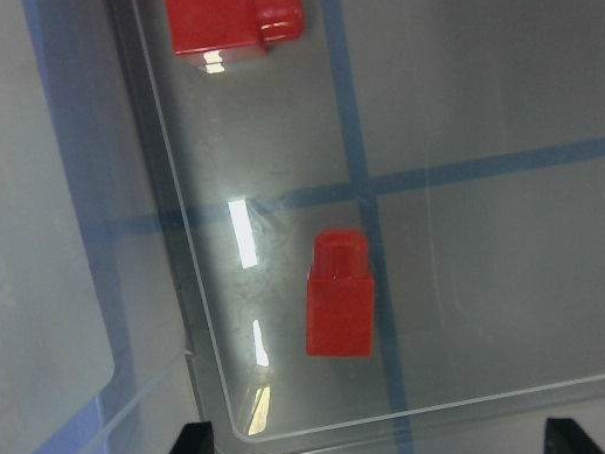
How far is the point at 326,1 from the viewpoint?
26.5 centimetres

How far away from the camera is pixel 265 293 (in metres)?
0.288

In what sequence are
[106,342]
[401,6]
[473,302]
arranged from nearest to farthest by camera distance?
[106,342] → [401,6] → [473,302]

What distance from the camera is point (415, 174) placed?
27.6 centimetres

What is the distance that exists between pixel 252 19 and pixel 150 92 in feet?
0.235

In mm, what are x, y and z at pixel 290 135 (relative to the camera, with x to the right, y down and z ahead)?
(-6, -46, 275)

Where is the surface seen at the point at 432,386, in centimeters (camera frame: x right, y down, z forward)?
(7.1, 8.8, 29.2)

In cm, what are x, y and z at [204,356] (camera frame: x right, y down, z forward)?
(-5.2, 7.0, 29.4)

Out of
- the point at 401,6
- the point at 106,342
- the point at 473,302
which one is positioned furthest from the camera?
the point at 473,302

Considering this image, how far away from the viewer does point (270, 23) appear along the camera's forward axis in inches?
9.38

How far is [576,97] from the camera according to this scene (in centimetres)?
26.6

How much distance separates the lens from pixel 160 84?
274mm

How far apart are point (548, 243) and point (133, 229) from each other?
0.688 ft

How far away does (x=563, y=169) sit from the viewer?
27.2 centimetres

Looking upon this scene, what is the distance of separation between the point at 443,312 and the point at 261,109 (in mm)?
143

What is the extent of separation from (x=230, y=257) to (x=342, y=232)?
0.206ft

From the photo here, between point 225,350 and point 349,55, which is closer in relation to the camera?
point 349,55

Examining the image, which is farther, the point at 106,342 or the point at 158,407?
the point at 158,407

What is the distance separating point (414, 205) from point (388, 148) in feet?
0.106

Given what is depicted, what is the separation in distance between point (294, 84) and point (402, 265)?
0.108m

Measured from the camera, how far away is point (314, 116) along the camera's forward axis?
273 mm

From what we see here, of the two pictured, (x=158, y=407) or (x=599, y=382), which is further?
(x=599, y=382)

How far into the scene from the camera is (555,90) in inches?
10.47
